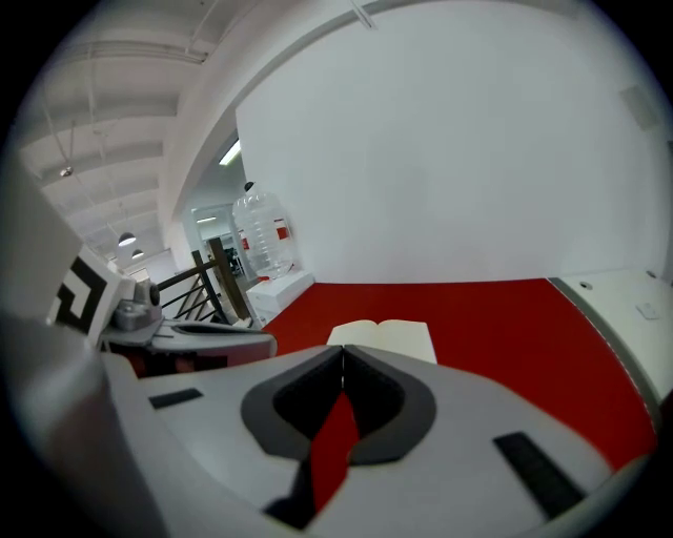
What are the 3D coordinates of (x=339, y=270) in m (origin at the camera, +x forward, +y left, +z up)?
(0.836, 0.003, -0.015)

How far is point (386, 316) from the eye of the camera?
0.514m

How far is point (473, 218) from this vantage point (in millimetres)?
472

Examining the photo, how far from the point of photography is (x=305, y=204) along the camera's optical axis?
785mm

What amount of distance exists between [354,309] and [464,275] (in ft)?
1.549

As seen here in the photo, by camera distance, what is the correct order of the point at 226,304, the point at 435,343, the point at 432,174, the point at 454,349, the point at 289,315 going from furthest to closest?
the point at 226,304
the point at 289,315
the point at 432,174
the point at 435,343
the point at 454,349

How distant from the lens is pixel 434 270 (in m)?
0.610

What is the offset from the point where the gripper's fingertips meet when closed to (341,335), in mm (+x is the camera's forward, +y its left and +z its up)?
(367, -12, -159)

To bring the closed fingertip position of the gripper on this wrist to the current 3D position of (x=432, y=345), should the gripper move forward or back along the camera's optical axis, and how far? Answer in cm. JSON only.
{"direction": "forward", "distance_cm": 24.6}

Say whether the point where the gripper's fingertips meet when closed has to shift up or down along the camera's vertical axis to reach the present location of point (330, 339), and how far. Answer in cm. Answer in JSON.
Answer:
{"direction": "down", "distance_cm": 17.0}

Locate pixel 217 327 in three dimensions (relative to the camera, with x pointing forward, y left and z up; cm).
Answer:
(10.4, 9.7, -4.7)

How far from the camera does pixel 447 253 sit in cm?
56.4

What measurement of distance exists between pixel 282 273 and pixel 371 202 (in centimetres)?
58.2

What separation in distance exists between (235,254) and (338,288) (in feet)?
15.526

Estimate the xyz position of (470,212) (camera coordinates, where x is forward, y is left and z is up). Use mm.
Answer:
(471, -481, 203)

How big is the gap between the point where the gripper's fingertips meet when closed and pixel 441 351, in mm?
372

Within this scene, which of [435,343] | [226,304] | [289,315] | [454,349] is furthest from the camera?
[226,304]

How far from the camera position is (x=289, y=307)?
2.380 feet

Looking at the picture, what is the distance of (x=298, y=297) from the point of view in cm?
80.7

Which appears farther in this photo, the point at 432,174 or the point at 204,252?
the point at 204,252

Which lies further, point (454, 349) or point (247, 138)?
point (247, 138)

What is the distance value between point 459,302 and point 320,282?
2.300 feet

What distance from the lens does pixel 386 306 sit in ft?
1.863

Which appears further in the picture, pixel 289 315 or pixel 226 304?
pixel 226 304

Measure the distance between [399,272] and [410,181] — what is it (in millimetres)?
385

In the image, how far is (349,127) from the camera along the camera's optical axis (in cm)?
54.6

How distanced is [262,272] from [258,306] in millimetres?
196
